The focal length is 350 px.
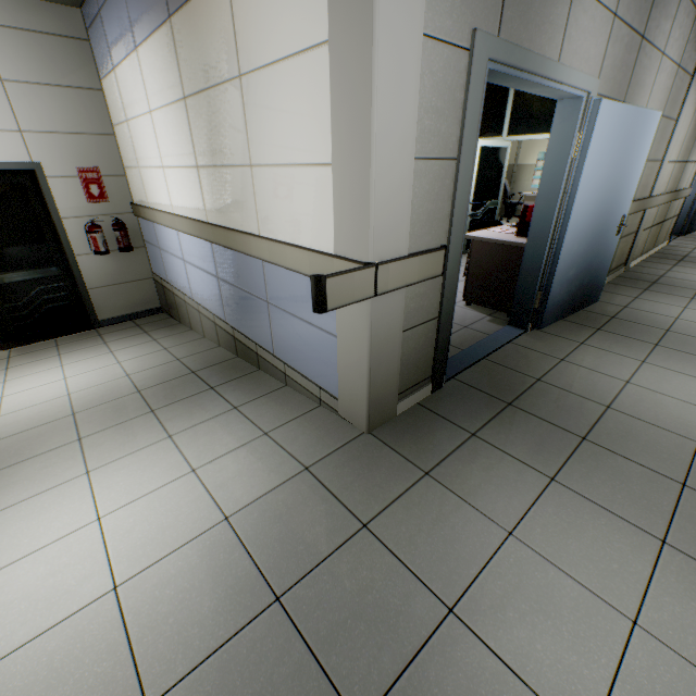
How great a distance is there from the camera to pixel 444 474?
2021 mm

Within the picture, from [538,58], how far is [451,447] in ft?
8.14

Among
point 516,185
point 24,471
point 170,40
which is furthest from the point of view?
point 516,185

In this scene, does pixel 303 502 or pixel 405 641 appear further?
pixel 303 502

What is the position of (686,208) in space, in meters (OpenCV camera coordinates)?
(7.93, -3.27, 8.15)

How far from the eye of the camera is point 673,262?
6266mm

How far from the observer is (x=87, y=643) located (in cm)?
132

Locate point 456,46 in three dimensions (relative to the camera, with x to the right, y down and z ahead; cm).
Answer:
(53, -148, 171)

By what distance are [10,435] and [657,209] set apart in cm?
910

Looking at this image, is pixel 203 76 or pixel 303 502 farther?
pixel 203 76

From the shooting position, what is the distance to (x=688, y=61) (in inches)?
168

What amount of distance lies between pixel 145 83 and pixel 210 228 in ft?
5.56

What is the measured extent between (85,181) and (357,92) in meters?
4.97

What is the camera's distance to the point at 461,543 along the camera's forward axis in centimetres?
165

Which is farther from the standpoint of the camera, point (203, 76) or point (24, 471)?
point (203, 76)

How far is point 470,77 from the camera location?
1812mm

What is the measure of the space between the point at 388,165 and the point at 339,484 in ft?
5.53

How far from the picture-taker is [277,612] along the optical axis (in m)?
1.40

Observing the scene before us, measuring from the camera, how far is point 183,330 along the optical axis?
4910mm

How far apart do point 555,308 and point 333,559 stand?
3428 millimetres

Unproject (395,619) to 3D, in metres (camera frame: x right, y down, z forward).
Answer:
(0.19, 1.08, 1.38)

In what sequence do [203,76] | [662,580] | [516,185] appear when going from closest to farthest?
[662,580] → [203,76] → [516,185]

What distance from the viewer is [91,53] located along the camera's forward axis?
4371 mm
